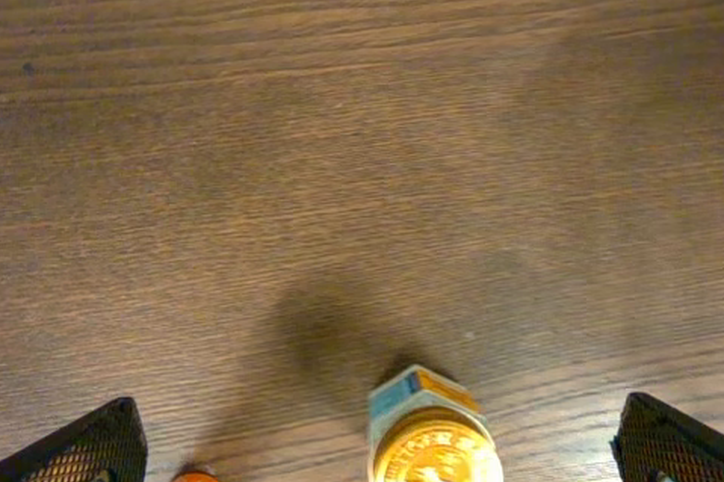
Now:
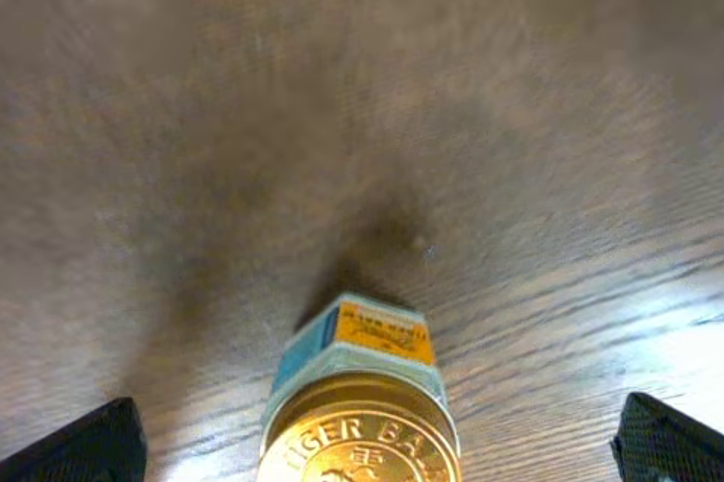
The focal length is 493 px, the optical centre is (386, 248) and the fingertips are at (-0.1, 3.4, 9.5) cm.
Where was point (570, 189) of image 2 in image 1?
[572, 314]
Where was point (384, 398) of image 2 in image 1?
[457, 421]
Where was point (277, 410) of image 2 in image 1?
[387, 427]
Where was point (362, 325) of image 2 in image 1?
[434, 383]
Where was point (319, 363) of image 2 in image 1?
[414, 400]
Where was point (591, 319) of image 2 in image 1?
[577, 407]
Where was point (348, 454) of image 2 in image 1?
[434, 454]
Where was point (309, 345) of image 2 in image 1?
[398, 392]
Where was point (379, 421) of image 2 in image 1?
[455, 435]
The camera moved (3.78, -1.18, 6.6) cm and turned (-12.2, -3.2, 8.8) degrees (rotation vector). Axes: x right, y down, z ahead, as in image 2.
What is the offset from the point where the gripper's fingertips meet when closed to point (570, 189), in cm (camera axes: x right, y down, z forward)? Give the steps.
In image 1: (572, 314)
Lens distortion: small
With the camera's turn undone = (572, 314) rotated by (12.2, 3.2, -8.8) degrees = (604, 177)
Disparity in x = 604 − 570 = 34 px
Pixels from centre = 604 − 386 = 218 px
Depth = (focal length × move right − pixels from centre × move ahead) / disparity = (493 × 3.78 − 218 × 6.6) / 34 = (1863.54 − 1438.8) / 34 = 424.74 / 34 = 12.5 cm
Right of the camera = (x − centre x) × depth / focal length = (570 − 386) × 12.5 / 493 = 4.7 cm
Down from the camera = (y − centre y) × depth / focal length = (189 − 248) × 12.5 / 493 = -1.5 cm
From the fingertips = (right, down, depth) − fingertips = (4.7, -1.5, 12.5) − (-0.1, 3.4, 9.5) = (4.8, -4.9, 3.0) cm
Between the fingers? no
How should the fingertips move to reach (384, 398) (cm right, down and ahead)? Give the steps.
In image 1: (457, 421)
Lens distortion: small
With the camera's turn undone = (457, 421) rotated by (12.2, 3.2, -8.8) degrees = (498, 297)
Disparity in x = 498 − 384 = 114 px
Pixels from centre = 498 − 386 = 112 px
Depth = (focal length × move right − pixels from centre × move ahead) / disparity = (493 × 3.78 − 112 × 6.6) / 114 = (1863.54 − 739.2) / 114 = 1124.34 / 114 = 9.9 cm
Right of the camera = (x − centre x) × depth / focal length = (384 − 386) × 9.9 / 493 = 0.0 cm
Down from the camera = (y − centre y) × depth / focal length = (398 − 248) × 9.9 / 493 = 3.0 cm
From the fingertips = (right, down, depth) − fingertips = (0.0, 3.0, 9.9) − (-0.1, 3.4, 9.5) = (0.1, -0.4, 0.4) cm
Between the fingers? yes
